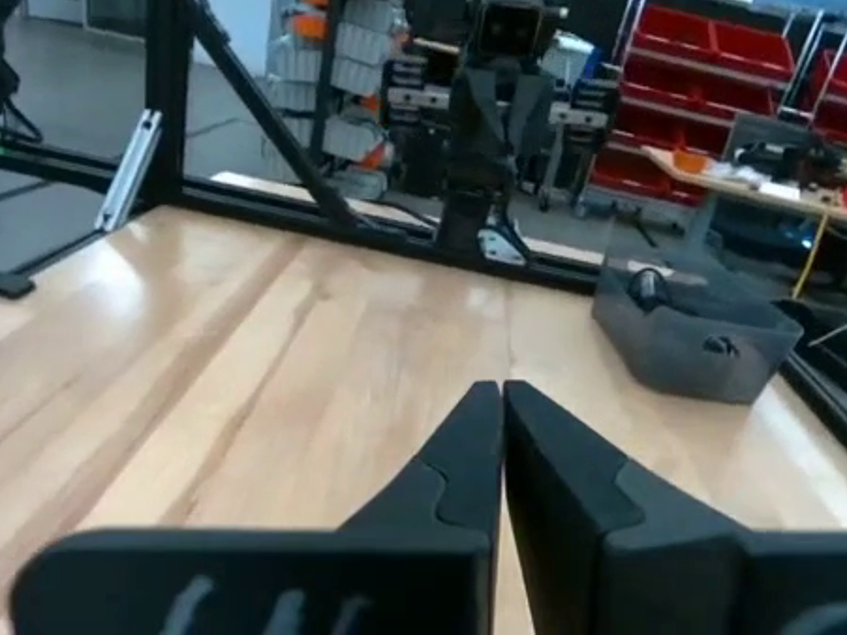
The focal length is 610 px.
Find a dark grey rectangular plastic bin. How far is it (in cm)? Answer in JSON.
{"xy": [705, 354], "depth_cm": 52.6}
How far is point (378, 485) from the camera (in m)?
0.37
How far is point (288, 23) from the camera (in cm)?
239.5
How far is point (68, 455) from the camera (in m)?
0.33
